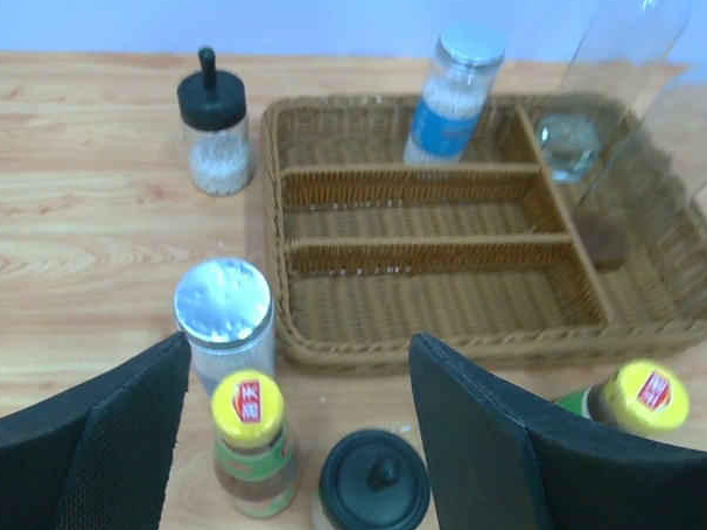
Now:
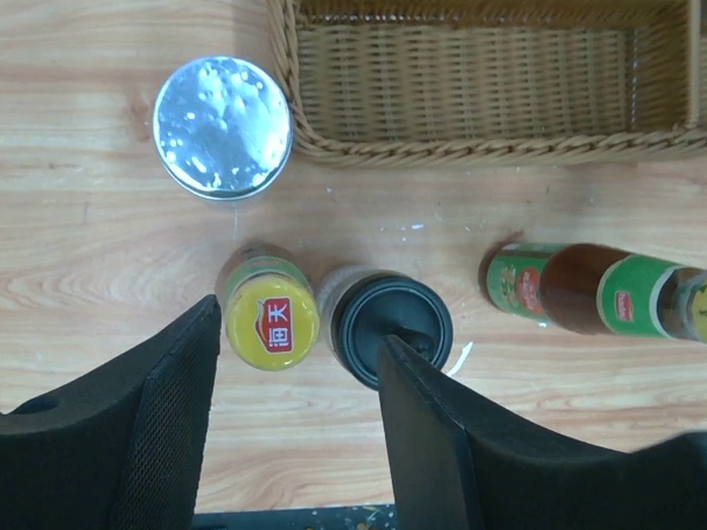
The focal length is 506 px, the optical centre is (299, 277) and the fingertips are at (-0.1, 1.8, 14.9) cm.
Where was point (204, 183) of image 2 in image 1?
[204, 336]
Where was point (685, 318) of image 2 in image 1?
[605, 408]
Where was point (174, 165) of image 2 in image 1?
[185, 323]
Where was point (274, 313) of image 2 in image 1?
[247, 393]
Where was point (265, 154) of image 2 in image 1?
[251, 314]
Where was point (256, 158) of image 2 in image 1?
[244, 317]
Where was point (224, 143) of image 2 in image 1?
[223, 307]
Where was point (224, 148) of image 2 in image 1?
[222, 311]
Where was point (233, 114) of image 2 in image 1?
[231, 291]
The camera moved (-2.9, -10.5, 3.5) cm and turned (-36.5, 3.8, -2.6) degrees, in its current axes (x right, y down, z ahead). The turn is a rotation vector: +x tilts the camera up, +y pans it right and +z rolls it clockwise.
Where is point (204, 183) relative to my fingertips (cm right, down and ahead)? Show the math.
Same point in image 1: (204, 336)
Lens distortion: small
With the camera's turn undone = (204, 336) rotated by (36.5, -3.8, 2.6) degrees = (156, -22)
Parallax in y = -22 - 183 = -205 px
Pixels from centre = -22 - 277 = -299 px
Depth = (focal length * move down - pixels from centre * move ahead) / parallax = (506 * (-10.5) - (-299) * 3.5) / (-205) = (-5313 - (-1046.5)) / (-205) = -4266.5 / (-205) = 20.8 cm
Right of the camera = (x - centre x) * depth / focal length = (204 - 299) * 20.8 / 506 = -3.9 cm
Down from the camera = (y - centre y) * depth / focal length = (183 - 277) * 20.8 / 506 = -3.9 cm
From the fingertips = (right, down, depth) - fingertips = (-3.9, -3.9, 20.8) - (-0.1, 1.8, 14.9) = (-3.8, -5.7, 5.9) cm
Between the fingers? no
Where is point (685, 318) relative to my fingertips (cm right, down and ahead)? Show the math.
Same point in image 1: (605, 408)
Lens distortion: small
With the camera's turn undone = (605, 408) rotated by (36.5, -3.8, 2.6) degrees = (571, 88)
Parallax in y = 88 - 318 = -230 px
Pixels from centre = 88 - 277 = -189 px
Depth = (focal length * move down - pixels from centre * move ahead) / parallax = (506 * (-10.5) - (-189) * 3.5) / (-230) = (-5313 - (-661.5)) / (-230) = -4651.5 / (-230) = 20.2 cm
Right of the camera ~ 15.7 cm
Down from the camera ~ 1.7 cm
From the fingertips = (right, down, depth) - fingertips = (15.7, 1.7, 20.2) - (-0.1, 1.8, 14.9) = (15.8, -0.1, 5.3) cm
Between the fingers? no
